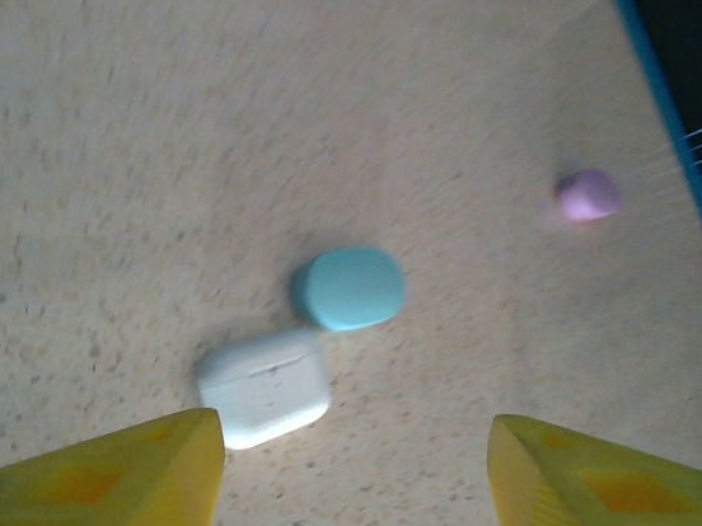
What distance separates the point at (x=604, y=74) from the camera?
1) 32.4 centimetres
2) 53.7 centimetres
2
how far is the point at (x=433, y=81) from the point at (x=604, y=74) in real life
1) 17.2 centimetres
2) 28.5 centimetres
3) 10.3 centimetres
2
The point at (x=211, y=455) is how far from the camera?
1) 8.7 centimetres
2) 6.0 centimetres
1
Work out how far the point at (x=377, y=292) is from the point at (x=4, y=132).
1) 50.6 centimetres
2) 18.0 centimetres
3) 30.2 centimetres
2
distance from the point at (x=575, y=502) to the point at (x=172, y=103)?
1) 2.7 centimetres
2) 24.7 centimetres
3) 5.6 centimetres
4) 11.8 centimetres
2
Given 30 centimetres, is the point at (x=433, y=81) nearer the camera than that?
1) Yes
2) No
2
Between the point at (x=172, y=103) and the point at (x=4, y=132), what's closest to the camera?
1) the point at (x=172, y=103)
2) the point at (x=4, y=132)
2
